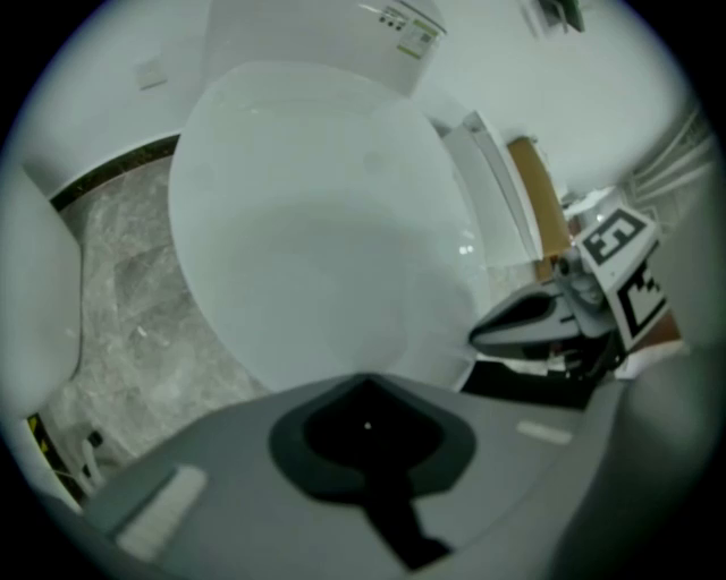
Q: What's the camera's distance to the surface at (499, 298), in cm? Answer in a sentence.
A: The camera sees the surface at (499, 298) at a depth of 133.5 cm.
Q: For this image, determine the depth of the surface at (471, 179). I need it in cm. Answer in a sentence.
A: The range from the camera to the surface at (471, 179) is 55.5 cm.
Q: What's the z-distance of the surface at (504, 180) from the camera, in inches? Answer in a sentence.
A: From where the picture was taken, the surface at (504, 180) is about 17.7 in away.
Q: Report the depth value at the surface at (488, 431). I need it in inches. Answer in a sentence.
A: In camera coordinates, the surface at (488, 431) has a depth of 1.6 in.
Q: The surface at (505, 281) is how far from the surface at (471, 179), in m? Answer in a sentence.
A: The straight-line distance between the surface at (471, 179) and the surface at (505, 281) is 1.362 m.
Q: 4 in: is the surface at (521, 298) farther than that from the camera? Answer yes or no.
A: yes
